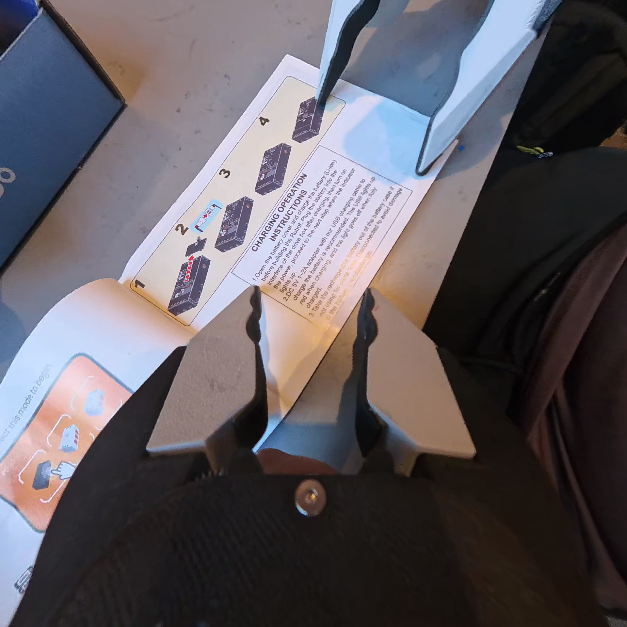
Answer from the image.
Input: How far is pixel (422, 3) from me, looking through this camera (cm)? Just the number.
Output: 18.8
Input: How far is pixel (598, 240) from me, looking through this camera (cm)? Just the number.
Output: 21.7
Input: How far is pixel (408, 242) from me, looking through this camera (cm)? Just the number.
Output: 15.7
Input: How far is pixel (290, 278) from me, looking through this camera (cm)? Just the number.
Output: 15.6
Input: How far is pixel (123, 131) from me, looking through this camera (cm)? Just the number.
Output: 18.8
